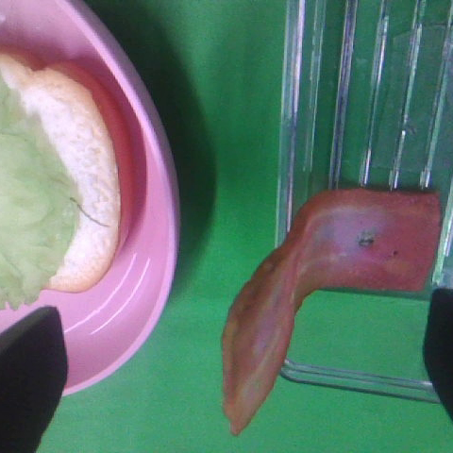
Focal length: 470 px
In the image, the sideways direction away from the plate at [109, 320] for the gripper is right.
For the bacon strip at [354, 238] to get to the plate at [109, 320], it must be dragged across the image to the left.
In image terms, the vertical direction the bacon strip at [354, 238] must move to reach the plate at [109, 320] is down.
